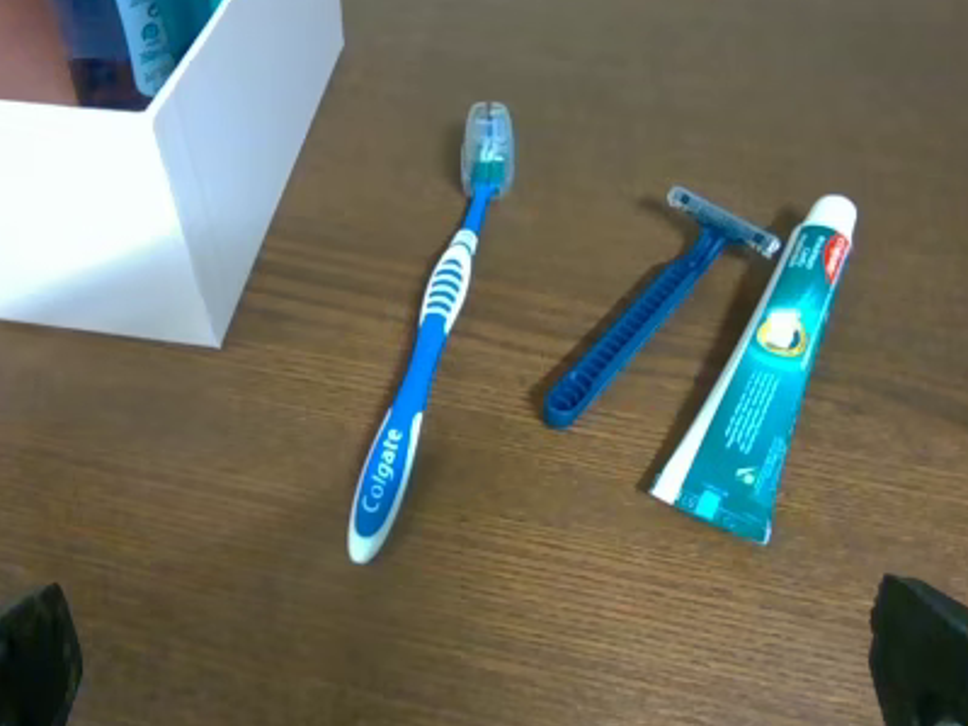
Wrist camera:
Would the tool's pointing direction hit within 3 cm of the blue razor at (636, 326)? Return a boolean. false
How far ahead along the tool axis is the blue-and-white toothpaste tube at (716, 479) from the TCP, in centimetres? 12 cm
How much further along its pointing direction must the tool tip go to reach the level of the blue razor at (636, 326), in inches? 7 in
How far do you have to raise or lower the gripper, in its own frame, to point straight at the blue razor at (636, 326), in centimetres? 4 cm down
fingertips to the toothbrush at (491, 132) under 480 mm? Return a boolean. true
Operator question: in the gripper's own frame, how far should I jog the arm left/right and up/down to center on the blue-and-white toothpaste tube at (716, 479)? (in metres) 0.08 m right / 0.06 m down
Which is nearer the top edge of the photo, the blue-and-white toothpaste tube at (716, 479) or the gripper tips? the blue-and-white toothpaste tube at (716, 479)
